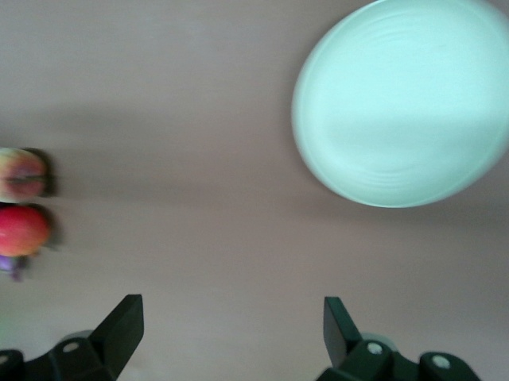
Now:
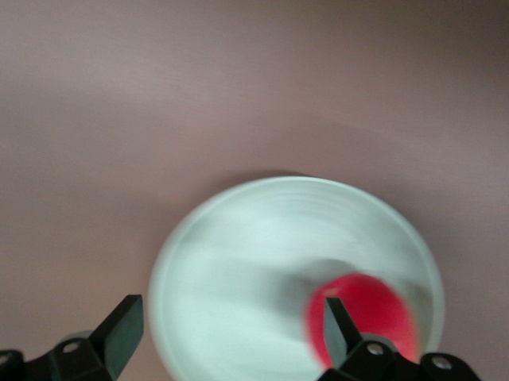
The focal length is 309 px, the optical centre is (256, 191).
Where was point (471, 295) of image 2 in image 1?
out of view
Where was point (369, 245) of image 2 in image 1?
[455, 42]
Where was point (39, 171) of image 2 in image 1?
[197, 64]
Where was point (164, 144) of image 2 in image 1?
[280, 14]
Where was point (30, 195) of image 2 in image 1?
[195, 84]
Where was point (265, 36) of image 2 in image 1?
out of view
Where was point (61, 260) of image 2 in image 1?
[225, 126]
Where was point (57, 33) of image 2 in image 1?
out of view
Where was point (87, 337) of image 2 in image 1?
on the gripper
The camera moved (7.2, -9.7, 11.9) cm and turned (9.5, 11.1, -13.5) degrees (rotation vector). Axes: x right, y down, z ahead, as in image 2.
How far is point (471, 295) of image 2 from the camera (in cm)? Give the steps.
Match in image 1: out of view, so can't triangulate
Estimated depth ≈ 25.6 cm
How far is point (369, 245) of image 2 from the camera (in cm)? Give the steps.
Match in image 1: (455, 42)
Lens distortion: small
Without the rotation = (455, 42) rotated by (-9.5, -11.1, 13.5) degrees = (391, 148)
Shift in y = 148 - 245 = -97 px
Pixels from centre = 148 - 191 = -43 px
Depth = (focal length * move down - pixels from centre * move ahead) / shift = (309 * (-9.7) - (-43) * 11.9) / (-97) = (-2997.3 - (-511.7)) / (-97) = -2485.6 / (-97) = 25.6 cm
